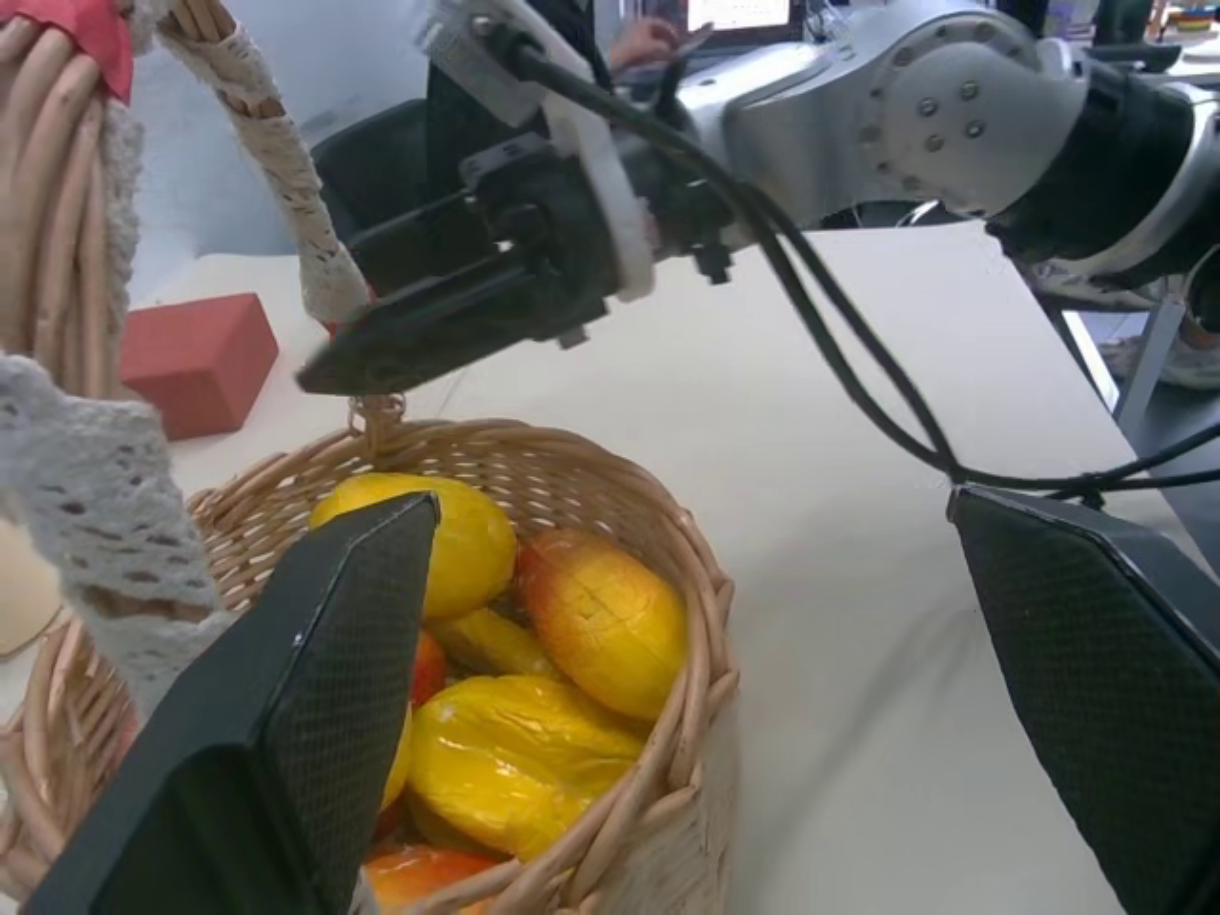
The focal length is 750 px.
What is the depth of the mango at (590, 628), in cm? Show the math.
Physical size ≈ 4.2 cm
Edges: (559, 670), (641, 563)
Apparent size = √((641 − 559)² + (670 − 563)²) = 135 px
Distance = focal length × physical size / apparent size = 750 × 4.2 / 135 = 23.3 cm
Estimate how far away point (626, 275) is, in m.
0.20
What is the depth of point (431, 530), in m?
0.10
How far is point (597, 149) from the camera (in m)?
0.19
